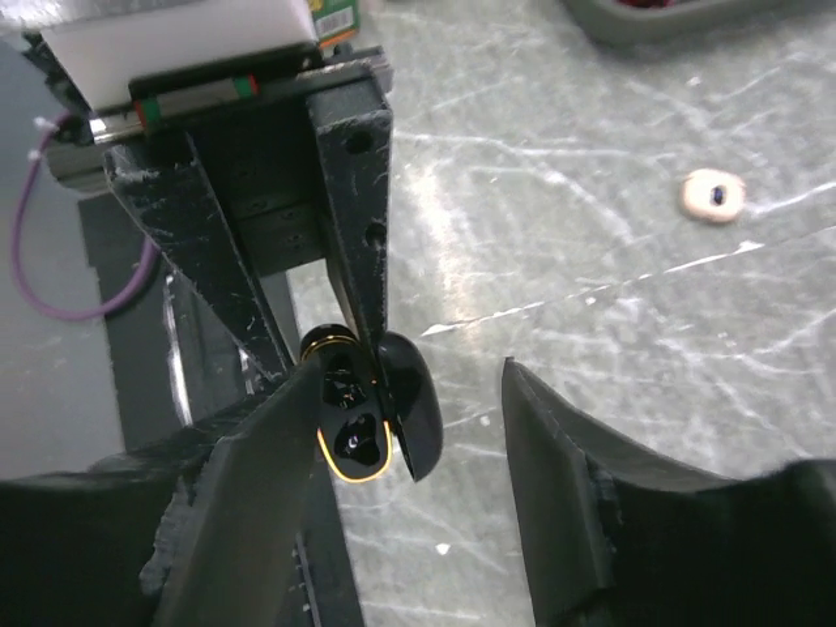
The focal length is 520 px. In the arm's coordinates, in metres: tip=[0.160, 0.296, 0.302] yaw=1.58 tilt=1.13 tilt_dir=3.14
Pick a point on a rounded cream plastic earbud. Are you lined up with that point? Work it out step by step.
Rounded cream plastic earbud: at (712, 192)
Spot straight below the gripper: (409, 378)
Offset right in the picture ≈ 0.265 m
Offset up in the picture ≈ 0.202 m
Picture right, in the arm's axes = (cos(yaw), sin(yaw)) = (cos(1.58), sin(1.58)) = (-0.009, 1.000)
Picture up, in the arm's axes = (-sin(yaw), cos(yaw)) = (-1.000, -0.009)
Move = offset right × picture right + offset up × picture up = 0.265 × (-0.009, 1.000) + 0.202 × (-1.000, -0.009) = (-0.204, 0.263) m
Target = tip + move = (0.160, 0.296) + (-0.204, 0.263) = (-0.044, 0.559) m
Distance to move = √((-0.204)² + 0.263²) = 0.333 m
Lined up (within 0.02 m)? 0.333 ≥ 0.02, so no
